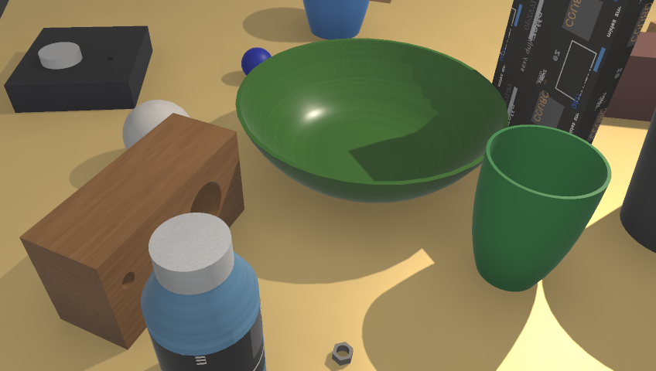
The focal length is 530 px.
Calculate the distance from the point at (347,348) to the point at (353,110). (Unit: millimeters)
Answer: 216
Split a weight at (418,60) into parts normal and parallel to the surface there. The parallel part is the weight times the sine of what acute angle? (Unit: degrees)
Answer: 66
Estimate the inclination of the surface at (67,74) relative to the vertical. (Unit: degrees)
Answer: 90
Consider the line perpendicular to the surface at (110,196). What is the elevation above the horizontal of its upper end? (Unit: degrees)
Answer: 90
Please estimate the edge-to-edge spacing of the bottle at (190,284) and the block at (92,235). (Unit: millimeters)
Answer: 26
